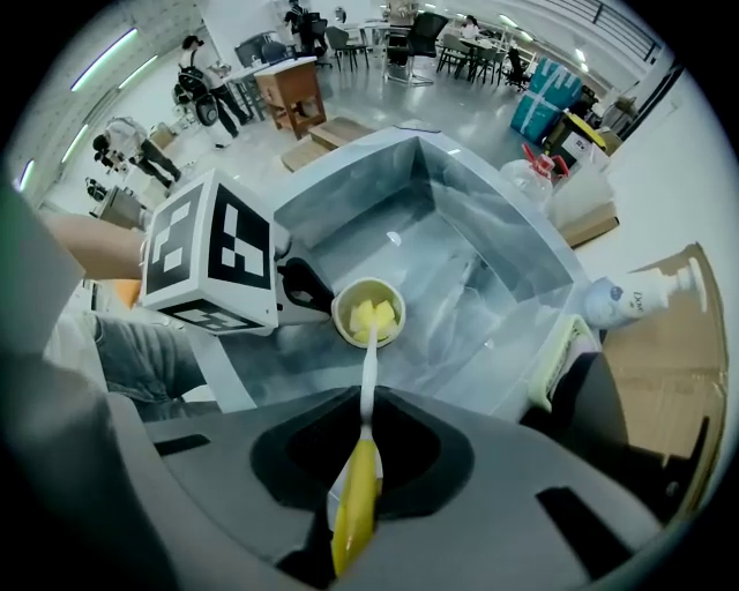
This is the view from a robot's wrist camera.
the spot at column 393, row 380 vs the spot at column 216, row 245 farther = spot at column 393, row 380
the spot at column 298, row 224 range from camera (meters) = 0.24
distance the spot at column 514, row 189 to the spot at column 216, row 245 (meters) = 0.35
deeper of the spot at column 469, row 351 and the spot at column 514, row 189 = spot at column 469, row 351
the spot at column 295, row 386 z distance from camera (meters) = 0.26
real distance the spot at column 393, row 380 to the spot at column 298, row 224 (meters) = 0.29
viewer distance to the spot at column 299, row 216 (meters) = 0.23
